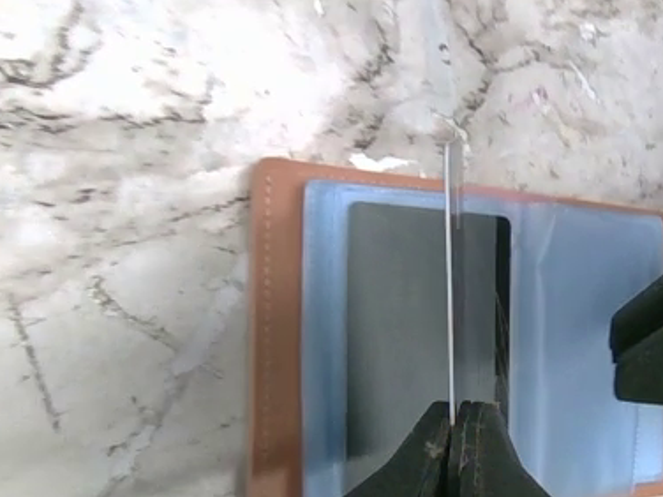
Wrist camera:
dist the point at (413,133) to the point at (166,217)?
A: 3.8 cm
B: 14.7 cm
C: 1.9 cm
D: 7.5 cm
D

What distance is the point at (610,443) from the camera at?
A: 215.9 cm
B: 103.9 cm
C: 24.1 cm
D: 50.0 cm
C

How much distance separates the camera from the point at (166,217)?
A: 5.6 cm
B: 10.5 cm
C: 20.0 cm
C

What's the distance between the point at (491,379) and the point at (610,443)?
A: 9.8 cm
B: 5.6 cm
B

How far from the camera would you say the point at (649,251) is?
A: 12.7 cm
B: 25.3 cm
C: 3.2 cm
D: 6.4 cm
B

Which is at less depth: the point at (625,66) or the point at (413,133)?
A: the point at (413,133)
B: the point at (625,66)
A

